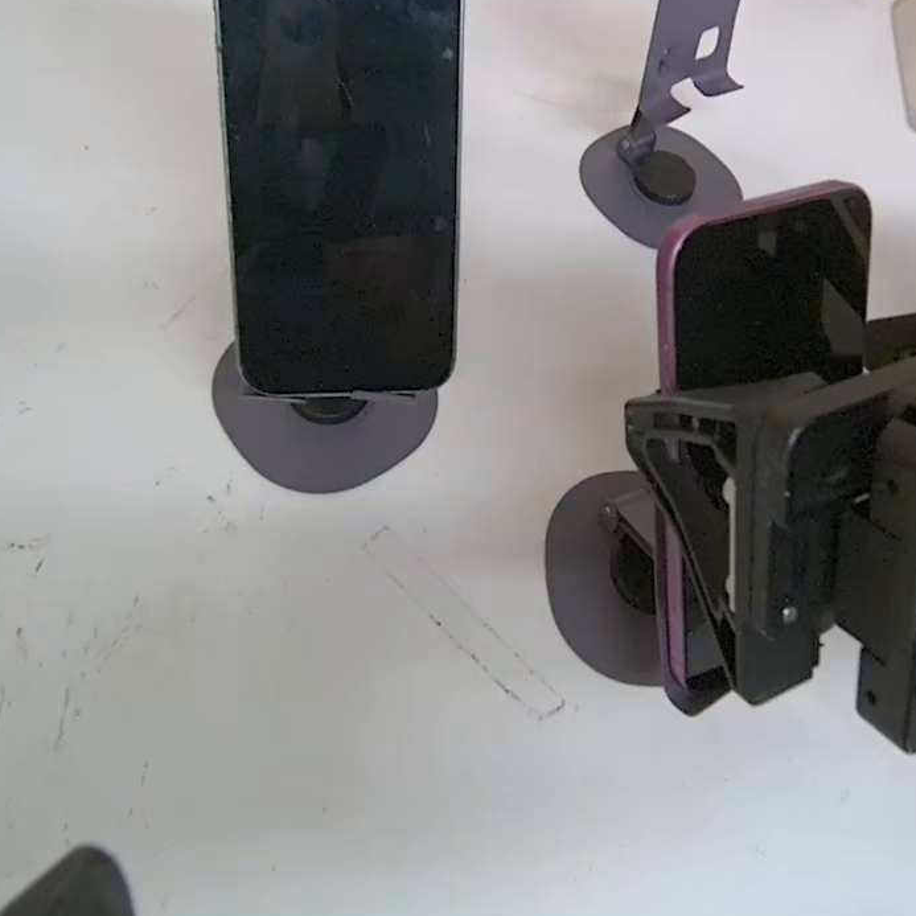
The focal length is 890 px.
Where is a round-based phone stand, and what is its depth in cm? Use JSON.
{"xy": [333, 442], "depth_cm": 34.5}
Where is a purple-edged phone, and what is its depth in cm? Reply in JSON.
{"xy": [765, 266], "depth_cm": 24.3}
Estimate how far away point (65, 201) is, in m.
0.380
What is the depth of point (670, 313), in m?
0.234
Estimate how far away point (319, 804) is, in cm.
28.0
